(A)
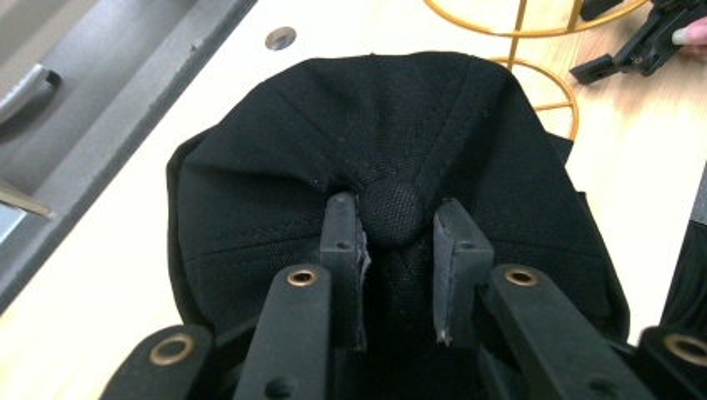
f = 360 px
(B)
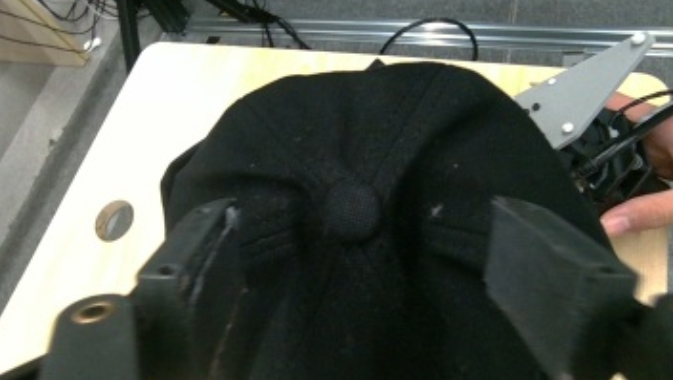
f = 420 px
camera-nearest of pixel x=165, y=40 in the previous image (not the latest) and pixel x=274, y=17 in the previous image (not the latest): Pixel x=274, y=17 in the previous image (not the latest).
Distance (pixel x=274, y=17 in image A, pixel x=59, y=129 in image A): 54.8 inches.
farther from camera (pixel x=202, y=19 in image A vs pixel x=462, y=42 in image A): Pixel x=202, y=19 in image A.
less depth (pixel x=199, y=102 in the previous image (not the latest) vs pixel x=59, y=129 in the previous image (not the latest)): Pixel x=199, y=102 in the previous image (not the latest).
